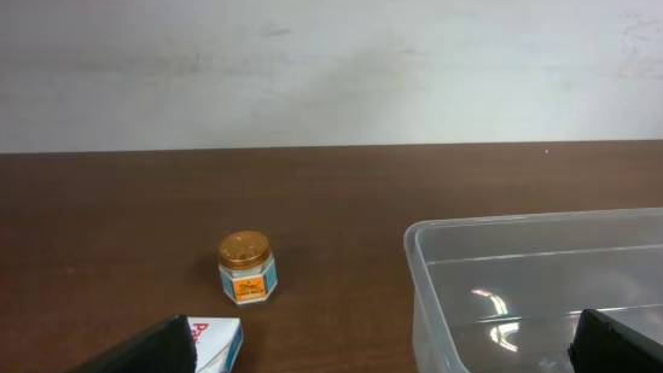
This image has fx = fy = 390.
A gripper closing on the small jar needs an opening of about 4 centimeters.
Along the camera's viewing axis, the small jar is 30 centimeters out.
